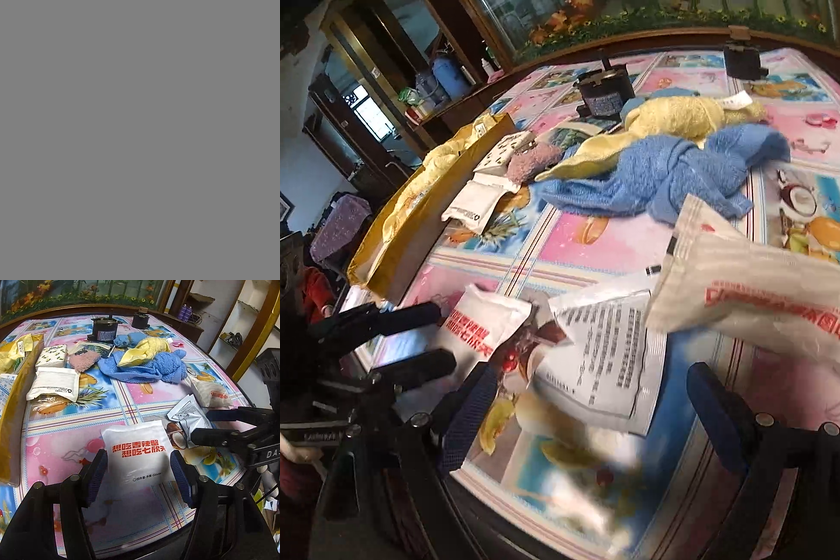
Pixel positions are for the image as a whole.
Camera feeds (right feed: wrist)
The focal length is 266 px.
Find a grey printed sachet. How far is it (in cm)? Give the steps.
Location: (611, 344)
Edge pixels: (584, 423), (614, 277)
Size in the image = √((614 - 584)² + (423 - 277)²) = 149 px
Real size ≈ 7.8 cm
Depth = focal length × real size / size in the image = 266 × 7.8 / 149 = 13.9 cm
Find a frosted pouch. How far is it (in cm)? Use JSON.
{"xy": [766, 311], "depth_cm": 9.5}
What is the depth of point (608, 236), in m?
0.173
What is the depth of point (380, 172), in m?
2.419
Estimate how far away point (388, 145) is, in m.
2.854
